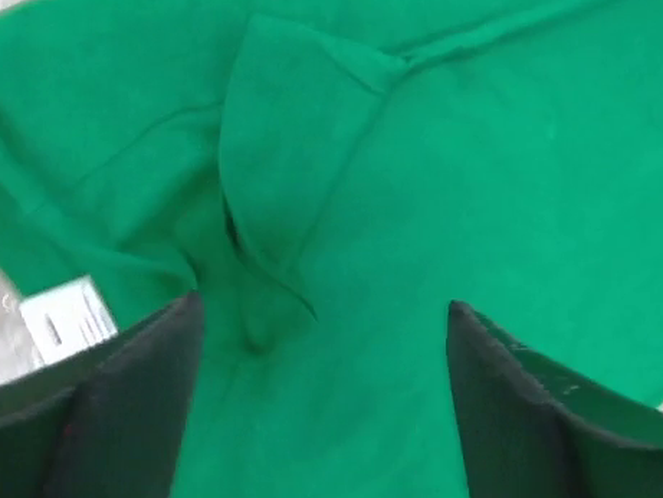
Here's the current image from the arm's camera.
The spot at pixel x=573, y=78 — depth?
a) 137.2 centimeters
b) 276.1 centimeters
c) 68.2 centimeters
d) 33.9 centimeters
d)
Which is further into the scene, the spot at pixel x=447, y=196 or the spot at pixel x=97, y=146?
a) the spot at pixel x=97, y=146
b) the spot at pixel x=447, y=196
b)
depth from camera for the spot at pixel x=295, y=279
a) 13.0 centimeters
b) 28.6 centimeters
b)
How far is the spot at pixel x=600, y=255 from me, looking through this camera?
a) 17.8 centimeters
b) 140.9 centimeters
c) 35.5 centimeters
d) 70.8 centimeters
c)
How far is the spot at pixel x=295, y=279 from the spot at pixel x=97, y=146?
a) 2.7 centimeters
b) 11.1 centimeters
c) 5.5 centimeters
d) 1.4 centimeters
b)
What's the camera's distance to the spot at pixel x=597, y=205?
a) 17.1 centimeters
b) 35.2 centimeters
b)
